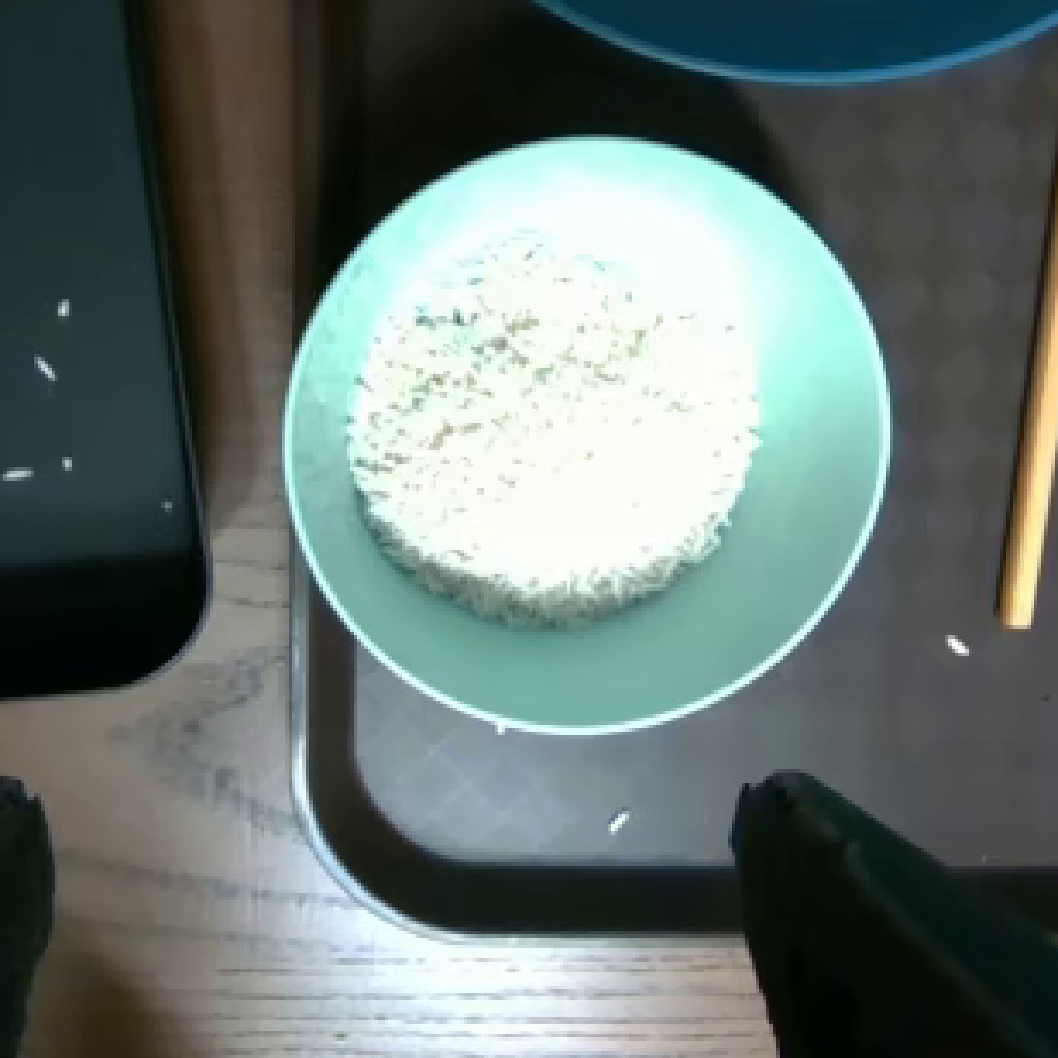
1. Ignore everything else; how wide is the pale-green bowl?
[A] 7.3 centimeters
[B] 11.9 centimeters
[B] 11.9 centimeters
